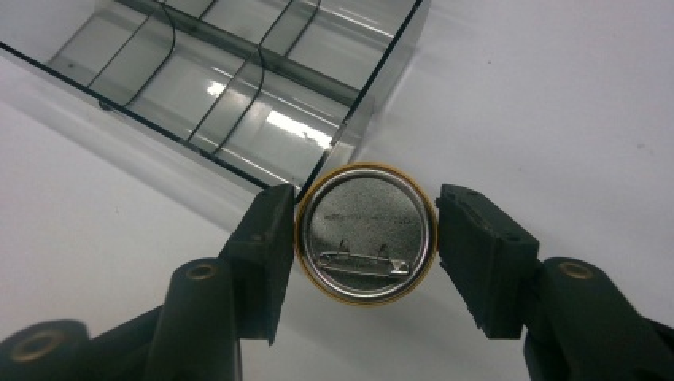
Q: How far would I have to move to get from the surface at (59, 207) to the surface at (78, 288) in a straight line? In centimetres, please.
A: 4.3
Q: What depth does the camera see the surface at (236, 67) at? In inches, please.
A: 7.3
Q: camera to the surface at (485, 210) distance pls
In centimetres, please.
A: 8.0
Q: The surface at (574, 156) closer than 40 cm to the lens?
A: yes
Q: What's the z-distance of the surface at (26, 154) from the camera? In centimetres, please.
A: 17.7
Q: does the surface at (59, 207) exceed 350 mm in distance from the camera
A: no
